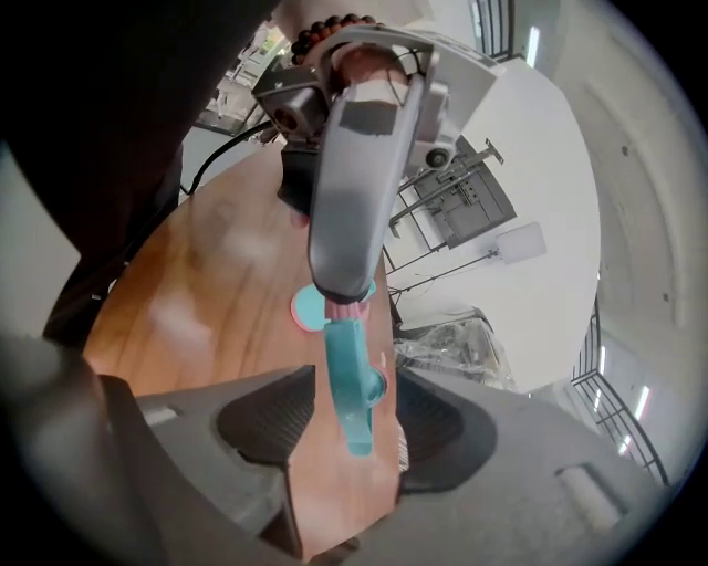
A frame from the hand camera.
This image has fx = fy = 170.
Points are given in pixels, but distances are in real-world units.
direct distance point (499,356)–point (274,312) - 26.6 in
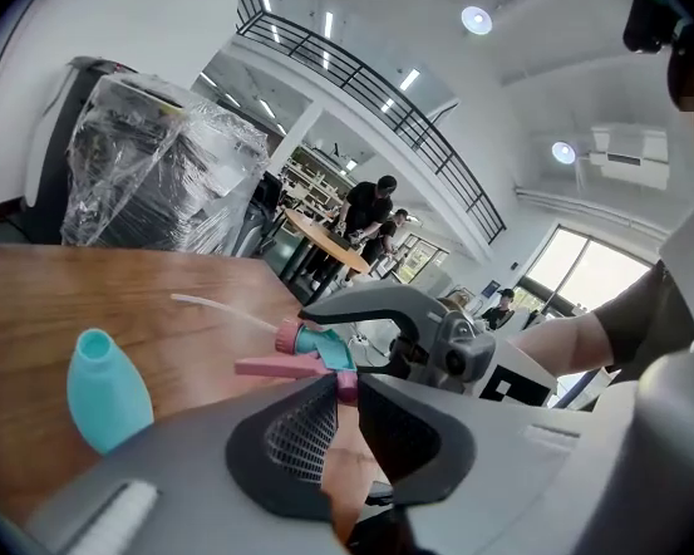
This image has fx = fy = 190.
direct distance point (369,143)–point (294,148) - 50.7 in
